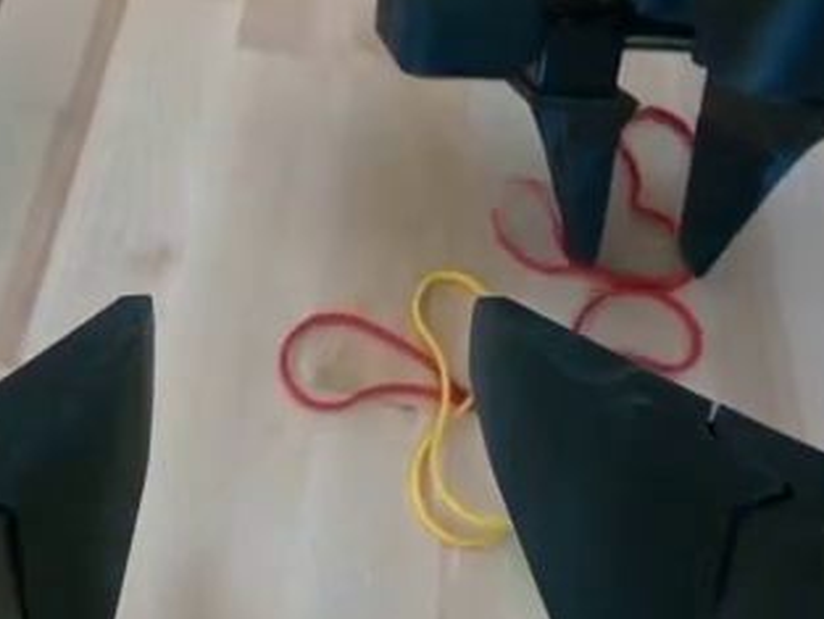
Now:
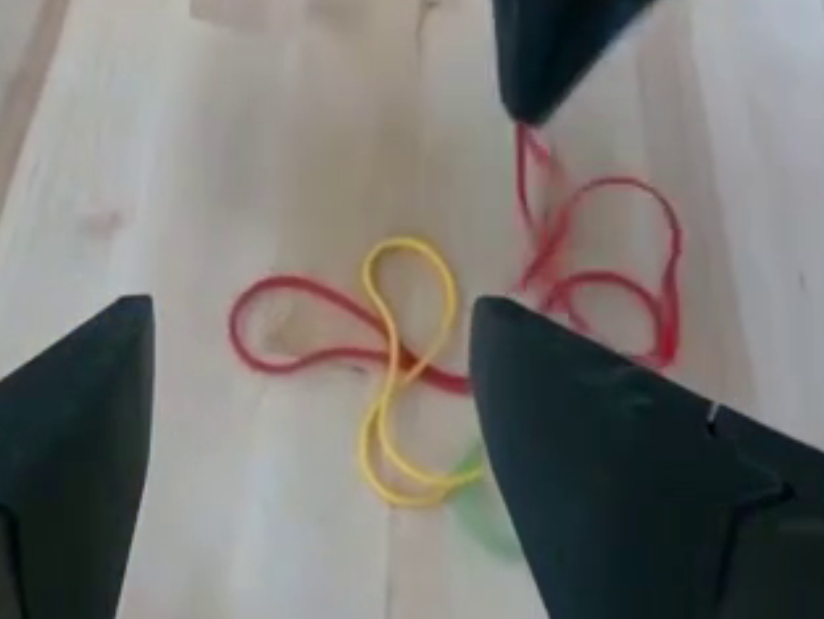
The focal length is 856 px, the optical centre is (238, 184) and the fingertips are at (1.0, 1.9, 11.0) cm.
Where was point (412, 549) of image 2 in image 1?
[464, 590]
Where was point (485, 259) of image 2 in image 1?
[531, 292]
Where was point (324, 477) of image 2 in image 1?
[375, 515]
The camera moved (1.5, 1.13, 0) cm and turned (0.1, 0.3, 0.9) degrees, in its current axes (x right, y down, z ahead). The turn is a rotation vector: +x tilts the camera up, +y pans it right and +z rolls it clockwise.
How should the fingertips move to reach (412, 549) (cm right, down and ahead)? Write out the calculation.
Match in image 1: (464, 590)
Lens distortion: small
Without the rotation = (464, 590) rotated by (-0.1, -0.3, -0.9) degrees = (466, 588)
Disparity in x = 466 - 412 = 54 px
Pixels from centre = 466 - 238 = 228 px
Depth = (focal length * move right - pixels from centre * move ahead) / disparity = (856 * 1.5 - 228 * 0) / 54 = (1284 - 0) / 54 = 1284 / 54 = 23.8 cm
Right of the camera = (x - centre x) * depth / focal length = (412 - 238) * 23.8 / 856 = 4.8 cm
Down from the camera = (y - centre y) * depth / focal length = (549 - 184) * 23.8 / 856 = 10.1 cm
From the fingertips = (right, down, depth) - fingertips = (4.8, 10.1, 23.8) - (1.0, 1.9, 11.0) = (3.8, 8.2, 12.8) cm
If I closed now, would that point be between the fingertips? no
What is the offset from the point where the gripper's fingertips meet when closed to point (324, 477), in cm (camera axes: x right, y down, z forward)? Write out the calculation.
Match in image 1: (375, 515)
Lens distortion: small
Without the rotation = (375, 515) rotated by (-0.1, -0.3, -0.9) degrees = (376, 514)
Disparity in x = 376 - 324 = 52 px
Pixels from centre = 376 - 238 = 138 px
Depth = (focal length * move right - pixels from centre * move ahead) / disparity = (856 * 1.5 - 138 * 0) / 52 = (1284 - 0) / 52 = 1284 / 52 = 24.7 cm
Right of the camera = (x - centre x) * depth / focal length = (324 - 238) * 24.7 / 856 = 2.5 cm
Down from the camera = (y - centre y) * depth / focal length = (477 - 184) * 24.7 / 856 = 8.5 cm
From the fingertips = (right, down, depth) - fingertips = (2.5, 8.5, 24.7) - (1.0, 1.9, 11.0) = (1.5, 6.6, 13.7) cm
If I closed now, would that point be between the fingertips? no
